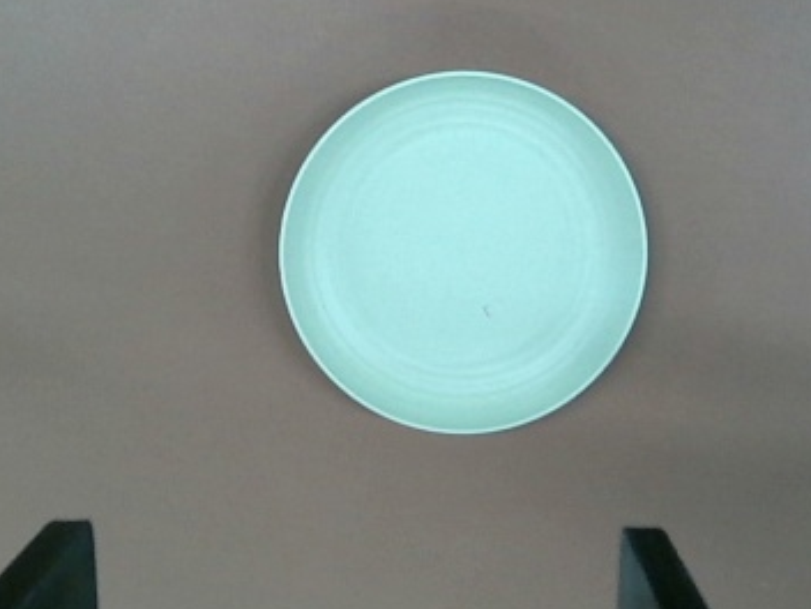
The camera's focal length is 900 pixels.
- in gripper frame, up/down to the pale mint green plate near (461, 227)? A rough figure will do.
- up by 1 cm
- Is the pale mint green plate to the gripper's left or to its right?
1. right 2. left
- 1.
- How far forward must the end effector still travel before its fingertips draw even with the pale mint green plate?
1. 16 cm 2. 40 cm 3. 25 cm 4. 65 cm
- 2.
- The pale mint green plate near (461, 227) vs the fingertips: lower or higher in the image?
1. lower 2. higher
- 2.
